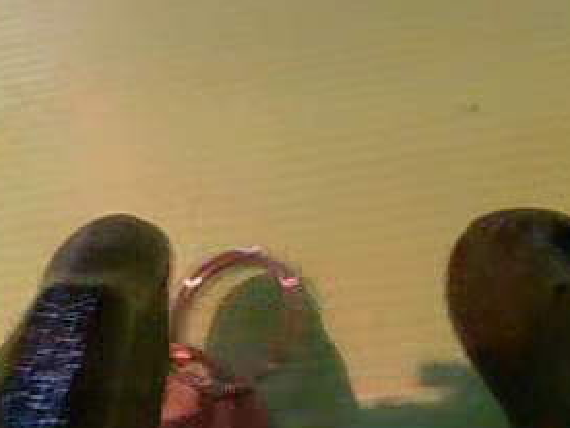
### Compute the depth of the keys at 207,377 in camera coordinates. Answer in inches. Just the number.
4.7

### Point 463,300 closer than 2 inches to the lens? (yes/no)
No.

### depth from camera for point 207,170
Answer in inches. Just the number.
5.5

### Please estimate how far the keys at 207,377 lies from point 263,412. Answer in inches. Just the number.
0.4

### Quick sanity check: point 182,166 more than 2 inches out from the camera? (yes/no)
Yes.

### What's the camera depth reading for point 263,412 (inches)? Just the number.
4.6

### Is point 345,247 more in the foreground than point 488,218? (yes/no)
No.

